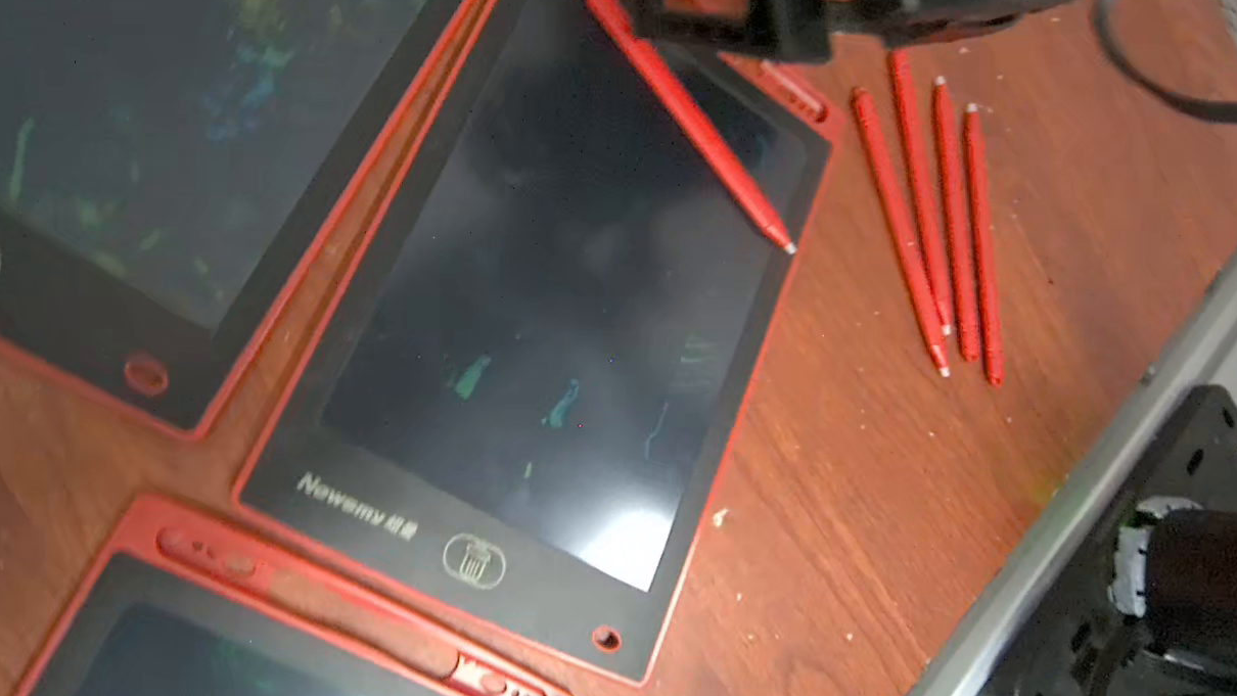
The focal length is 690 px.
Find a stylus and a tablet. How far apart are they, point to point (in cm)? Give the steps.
Stylus: pixel (690, 118), depth ~ 24.8 cm
Tablet: pixel (544, 368), depth ~ 22.4 cm
Offset in the image plane ~ 9.9 cm
Depth offset = 24.8 - 22.4 = 2.4 cm
Distance = sqrt(offset in the image plane**2 + depth offset**2) = sqrt(9.9**2 + 2.4**2) = 10.2 cm
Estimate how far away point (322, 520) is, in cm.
19.7
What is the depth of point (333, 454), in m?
0.199
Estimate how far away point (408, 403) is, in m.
0.208
